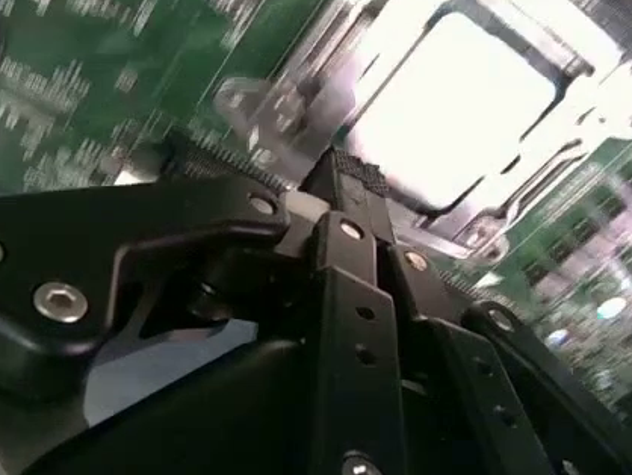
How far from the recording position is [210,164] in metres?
0.168

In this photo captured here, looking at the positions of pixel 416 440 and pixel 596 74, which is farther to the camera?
pixel 596 74

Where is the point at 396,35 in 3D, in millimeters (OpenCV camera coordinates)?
(19, -48, 142)

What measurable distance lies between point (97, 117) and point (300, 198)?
6.5 centimetres

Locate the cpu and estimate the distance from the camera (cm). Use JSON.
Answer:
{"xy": [451, 111], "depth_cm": 15.4}

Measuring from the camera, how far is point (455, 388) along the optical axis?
0.090m

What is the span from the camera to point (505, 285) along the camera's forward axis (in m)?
0.203

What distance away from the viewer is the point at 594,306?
20.6cm

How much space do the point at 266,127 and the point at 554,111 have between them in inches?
2.96

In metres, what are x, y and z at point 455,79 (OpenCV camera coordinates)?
(0.035, -0.040, 0.149)

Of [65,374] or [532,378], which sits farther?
[532,378]

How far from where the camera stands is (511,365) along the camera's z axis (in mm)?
112

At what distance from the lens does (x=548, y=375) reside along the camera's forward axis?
0.363 ft

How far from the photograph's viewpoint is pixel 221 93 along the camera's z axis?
6.15 inches

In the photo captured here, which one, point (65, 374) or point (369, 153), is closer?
point (65, 374)

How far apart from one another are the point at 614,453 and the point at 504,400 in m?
0.022

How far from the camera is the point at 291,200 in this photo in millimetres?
133

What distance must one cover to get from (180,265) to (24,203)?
2.7 cm
